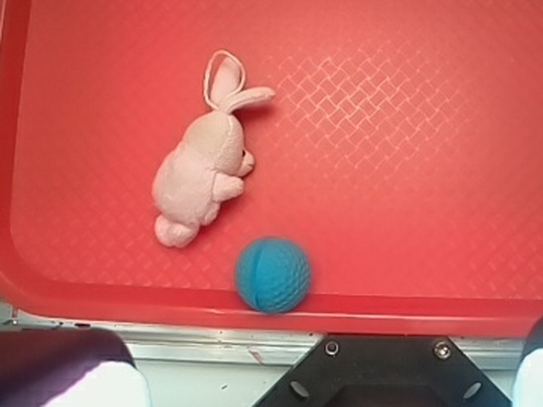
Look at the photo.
Q1. Depth estimate for the bunny seen at column 202, row 175, please. A rough figure will do. Say it as you would aloud.
A1. Two hundred eighty-five millimetres.

Q2. In this picture, how far from the camera is the ball seen at column 270, row 275? A rough figure will do. Say it as you would aloud.
A2. Two hundred seventy-seven millimetres.

Q3. What's the camera depth reading for the spot at column 150, row 229? A rough figure will do. Say it as you would aloud.
A3. Three hundred twelve millimetres.

Q4. I'd like the distance from the camera to the spot at column 361, row 171. A rough figure will do. Say it as you would aloud.
A4. Three hundred millimetres.

Q5. How much distance separates the camera from the spot at column 240, row 211? A rough figure will do. Say it as you would aloud.
A5. Three hundred seven millimetres.

Q6. How far from the camera would you say the spot at column 370, row 15 is? A rough figure will do. Say it as you would aloud.
A6. Three hundred five millimetres.

